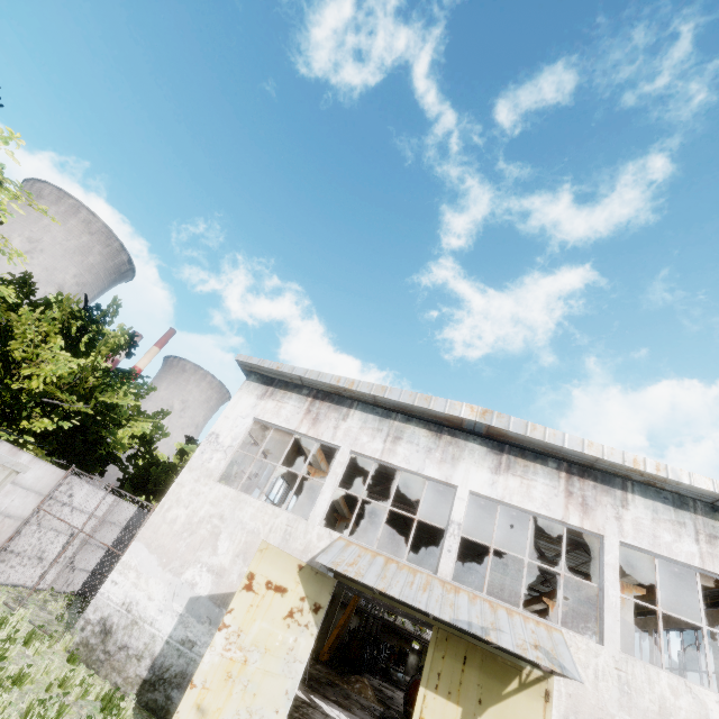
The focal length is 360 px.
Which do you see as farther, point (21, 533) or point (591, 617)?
point (591, 617)

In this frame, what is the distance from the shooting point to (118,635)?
392 inches

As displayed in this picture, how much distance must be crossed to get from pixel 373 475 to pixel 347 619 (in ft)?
47.7

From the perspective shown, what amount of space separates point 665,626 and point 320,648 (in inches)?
822

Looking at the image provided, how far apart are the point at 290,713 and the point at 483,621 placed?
28.3ft

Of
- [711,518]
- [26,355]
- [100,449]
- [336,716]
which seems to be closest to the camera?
[711,518]

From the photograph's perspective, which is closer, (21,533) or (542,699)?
(542,699)

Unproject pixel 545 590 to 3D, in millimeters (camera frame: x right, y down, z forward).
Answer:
(12946, 16075, 25031)

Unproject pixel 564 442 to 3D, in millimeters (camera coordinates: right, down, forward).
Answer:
(6416, 2584, 11250)

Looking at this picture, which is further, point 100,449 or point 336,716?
point 100,449

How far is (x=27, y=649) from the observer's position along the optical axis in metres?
9.03

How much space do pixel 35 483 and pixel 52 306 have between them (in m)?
6.63

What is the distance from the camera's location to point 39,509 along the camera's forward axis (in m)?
12.7

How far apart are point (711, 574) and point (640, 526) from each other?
5.75 ft

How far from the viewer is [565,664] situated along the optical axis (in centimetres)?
762

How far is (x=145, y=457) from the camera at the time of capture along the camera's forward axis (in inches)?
723

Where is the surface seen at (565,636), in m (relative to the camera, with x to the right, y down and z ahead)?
(5.10, 6.85, 8.89)

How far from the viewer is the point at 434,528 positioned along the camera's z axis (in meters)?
23.7

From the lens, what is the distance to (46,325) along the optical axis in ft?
37.2

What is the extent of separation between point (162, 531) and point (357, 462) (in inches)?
396

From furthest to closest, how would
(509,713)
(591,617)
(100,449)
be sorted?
(591,617) → (100,449) → (509,713)

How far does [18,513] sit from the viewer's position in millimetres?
12281

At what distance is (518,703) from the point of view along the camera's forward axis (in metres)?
8.25
